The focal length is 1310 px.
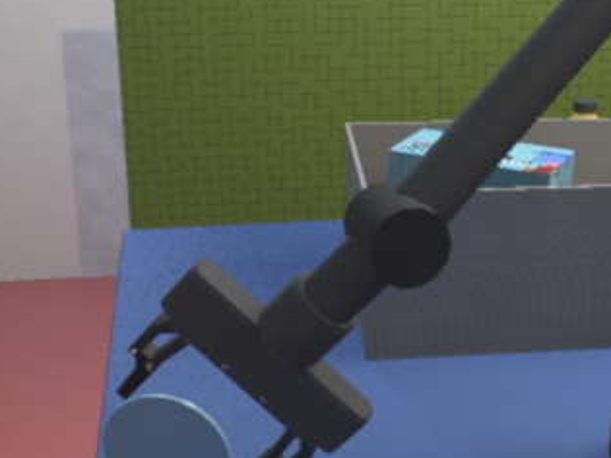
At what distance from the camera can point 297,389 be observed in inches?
35.12

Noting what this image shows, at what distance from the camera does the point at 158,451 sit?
0.96m

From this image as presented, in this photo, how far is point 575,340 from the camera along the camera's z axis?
127.8cm

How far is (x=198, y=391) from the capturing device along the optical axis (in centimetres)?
122.9

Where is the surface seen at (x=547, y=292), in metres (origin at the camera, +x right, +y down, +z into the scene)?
(0.235, 0.062, 1.260)

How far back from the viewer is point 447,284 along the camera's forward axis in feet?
4.11

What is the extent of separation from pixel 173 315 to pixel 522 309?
47.4 centimetres

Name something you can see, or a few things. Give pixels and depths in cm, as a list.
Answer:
- coaster (167,453): 96.2 cm

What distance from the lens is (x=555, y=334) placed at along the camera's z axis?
1276 mm

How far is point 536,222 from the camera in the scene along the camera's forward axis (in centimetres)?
123.7

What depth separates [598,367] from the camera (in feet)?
4.08

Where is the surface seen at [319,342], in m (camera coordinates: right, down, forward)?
(0.009, 0.074, 0.862)
